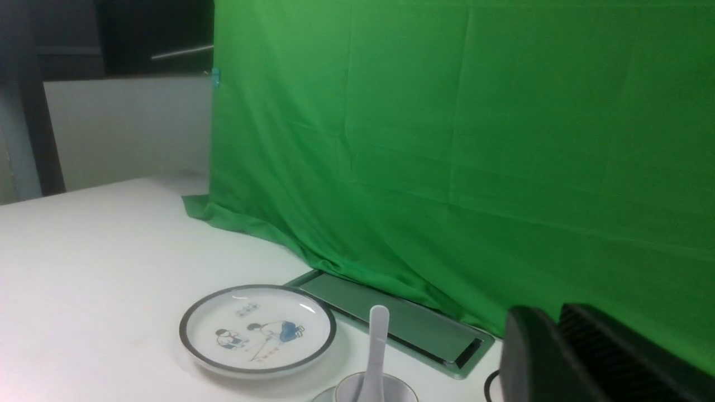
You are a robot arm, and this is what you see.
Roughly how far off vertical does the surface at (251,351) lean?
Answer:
about 89°
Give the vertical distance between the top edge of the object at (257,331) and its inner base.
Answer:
about 18 mm
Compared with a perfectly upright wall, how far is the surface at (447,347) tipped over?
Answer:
about 90°
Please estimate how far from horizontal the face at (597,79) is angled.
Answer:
about 89°
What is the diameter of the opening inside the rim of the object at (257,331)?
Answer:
about 179 mm
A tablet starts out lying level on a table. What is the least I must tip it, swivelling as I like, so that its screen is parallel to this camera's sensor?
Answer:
about 70°
